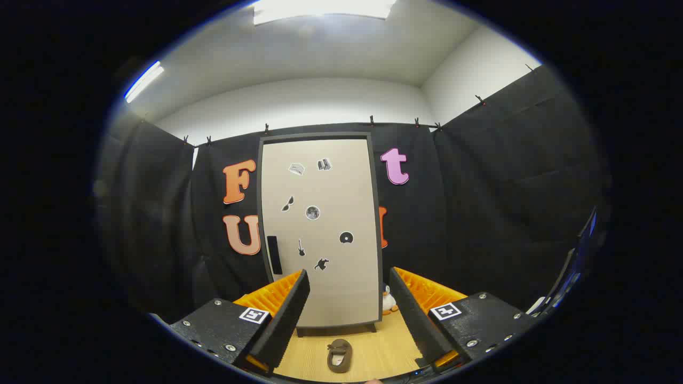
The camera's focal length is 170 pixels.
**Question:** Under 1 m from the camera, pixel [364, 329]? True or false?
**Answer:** true

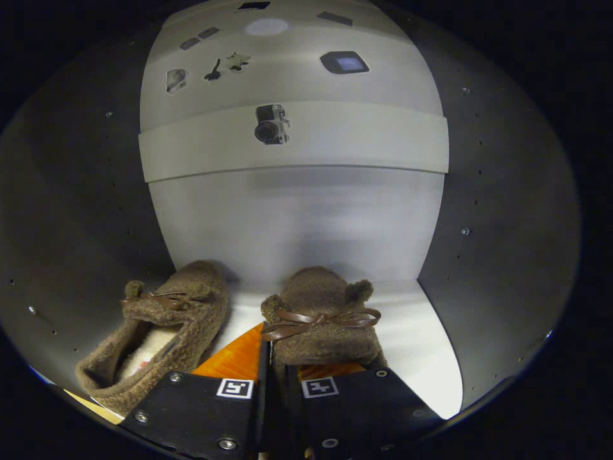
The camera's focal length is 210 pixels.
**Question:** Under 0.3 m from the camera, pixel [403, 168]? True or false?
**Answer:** true

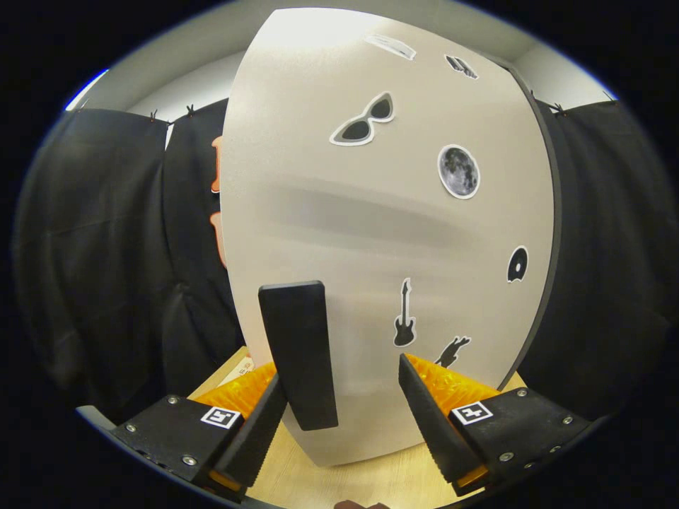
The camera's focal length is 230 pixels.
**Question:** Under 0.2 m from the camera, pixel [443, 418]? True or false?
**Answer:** true

